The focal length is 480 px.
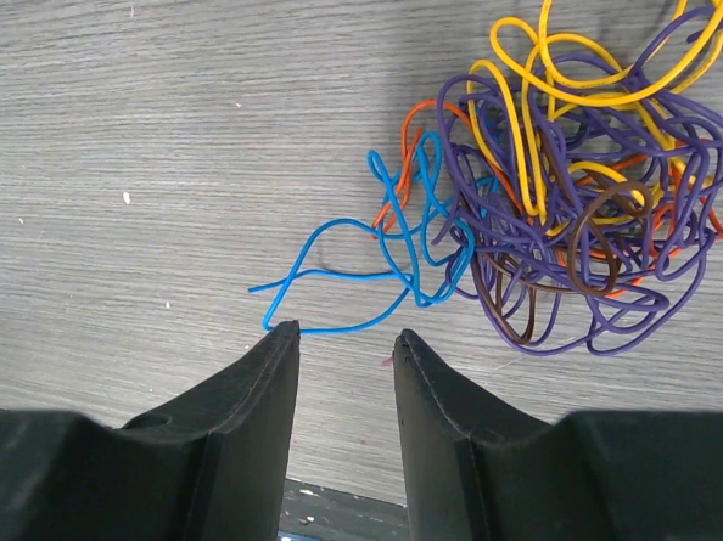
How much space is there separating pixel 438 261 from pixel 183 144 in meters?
0.121

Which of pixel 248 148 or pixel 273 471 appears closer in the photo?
pixel 273 471

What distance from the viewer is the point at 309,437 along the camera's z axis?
278 mm

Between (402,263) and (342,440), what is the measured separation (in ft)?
0.408

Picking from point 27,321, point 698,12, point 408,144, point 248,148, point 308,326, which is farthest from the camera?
point 27,321

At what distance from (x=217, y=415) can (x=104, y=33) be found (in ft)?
0.604

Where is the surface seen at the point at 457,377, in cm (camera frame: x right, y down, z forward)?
(2.0, 2.2, 10.0)

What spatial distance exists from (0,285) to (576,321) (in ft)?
1.082

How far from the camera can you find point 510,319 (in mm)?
201

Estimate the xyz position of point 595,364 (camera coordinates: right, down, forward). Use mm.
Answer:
(99, 40, 201)

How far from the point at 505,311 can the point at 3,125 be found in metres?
0.253

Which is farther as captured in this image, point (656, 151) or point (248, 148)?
point (248, 148)

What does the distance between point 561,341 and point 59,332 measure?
0.295 meters

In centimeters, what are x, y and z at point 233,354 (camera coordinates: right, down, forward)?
(-7.1, 4.7, 26.2)

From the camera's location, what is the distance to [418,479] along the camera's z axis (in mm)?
92

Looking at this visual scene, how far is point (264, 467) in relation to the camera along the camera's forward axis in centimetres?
9.2

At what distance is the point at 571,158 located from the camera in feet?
0.518

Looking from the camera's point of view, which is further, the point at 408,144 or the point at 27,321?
the point at 27,321

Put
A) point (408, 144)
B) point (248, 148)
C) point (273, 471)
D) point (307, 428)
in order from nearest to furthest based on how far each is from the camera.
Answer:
point (273, 471) → point (408, 144) → point (248, 148) → point (307, 428)

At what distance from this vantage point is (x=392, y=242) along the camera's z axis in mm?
200

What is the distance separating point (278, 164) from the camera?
0.649 feet

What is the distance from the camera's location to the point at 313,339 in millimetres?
239

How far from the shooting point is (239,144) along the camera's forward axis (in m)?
0.198
